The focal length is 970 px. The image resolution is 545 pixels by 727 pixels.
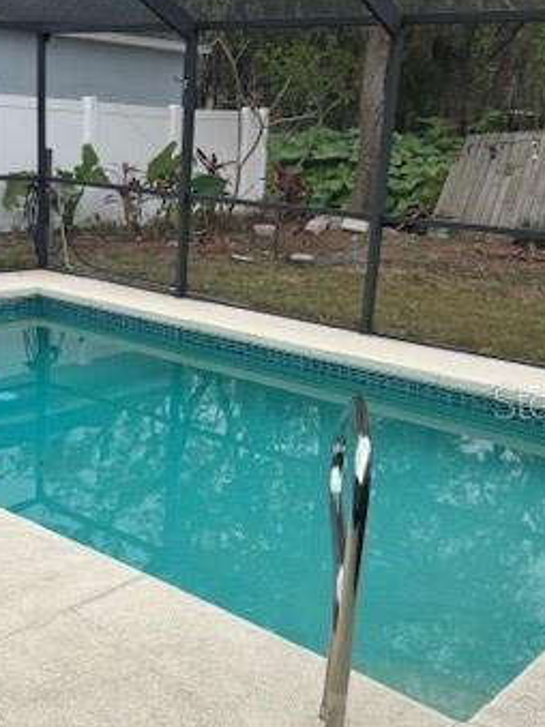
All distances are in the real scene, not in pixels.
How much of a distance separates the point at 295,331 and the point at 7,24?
3878 millimetres

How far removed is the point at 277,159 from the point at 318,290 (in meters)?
4.43

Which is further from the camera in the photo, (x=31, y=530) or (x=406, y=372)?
(x=406, y=372)

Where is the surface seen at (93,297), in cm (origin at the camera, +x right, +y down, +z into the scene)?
(-156, -58, 837)

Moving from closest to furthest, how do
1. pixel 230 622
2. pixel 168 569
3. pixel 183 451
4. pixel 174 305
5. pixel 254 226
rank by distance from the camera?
1. pixel 230 622
2. pixel 168 569
3. pixel 183 451
4. pixel 174 305
5. pixel 254 226

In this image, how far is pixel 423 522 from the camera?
4.99 metres

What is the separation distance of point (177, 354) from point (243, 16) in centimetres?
262

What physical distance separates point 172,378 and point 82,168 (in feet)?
15.3

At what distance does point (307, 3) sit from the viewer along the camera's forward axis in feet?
22.9

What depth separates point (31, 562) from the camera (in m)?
3.34

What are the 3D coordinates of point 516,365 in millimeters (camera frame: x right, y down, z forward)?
(1687, 21, 6979)

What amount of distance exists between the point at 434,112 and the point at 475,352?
5496 millimetres

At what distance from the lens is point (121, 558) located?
14.2 ft

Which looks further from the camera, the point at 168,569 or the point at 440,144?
the point at 440,144

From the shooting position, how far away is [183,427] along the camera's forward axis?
6.34m

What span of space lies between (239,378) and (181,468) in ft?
5.66

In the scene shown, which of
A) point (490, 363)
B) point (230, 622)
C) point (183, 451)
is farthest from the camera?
point (490, 363)

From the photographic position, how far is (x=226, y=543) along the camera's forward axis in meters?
4.59

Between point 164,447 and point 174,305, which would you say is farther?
point 174,305

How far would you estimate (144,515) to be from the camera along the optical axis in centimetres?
486

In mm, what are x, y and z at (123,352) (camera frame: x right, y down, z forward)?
(-1212, -86, 7808)

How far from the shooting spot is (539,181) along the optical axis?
11.0 m

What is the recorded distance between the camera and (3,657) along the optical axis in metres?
2.72
